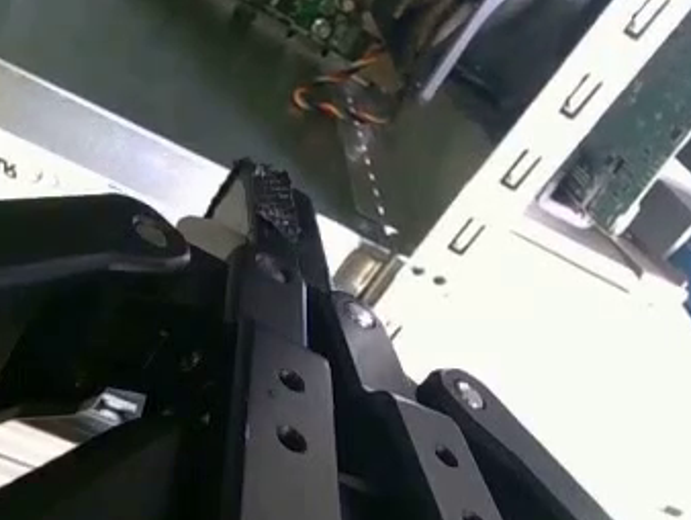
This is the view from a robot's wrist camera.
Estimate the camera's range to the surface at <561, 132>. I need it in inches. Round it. The z-distance from the camera to the surface at <561, 132> is 8 in.
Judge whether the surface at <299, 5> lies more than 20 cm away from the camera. Yes.
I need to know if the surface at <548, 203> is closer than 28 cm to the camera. No.
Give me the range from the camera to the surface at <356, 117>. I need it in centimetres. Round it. The surface at <356, 117> has a depth from the camera of 30 cm.
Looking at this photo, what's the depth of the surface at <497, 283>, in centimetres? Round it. The surface at <497, 283> lies at roughly 44 cm from the camera.
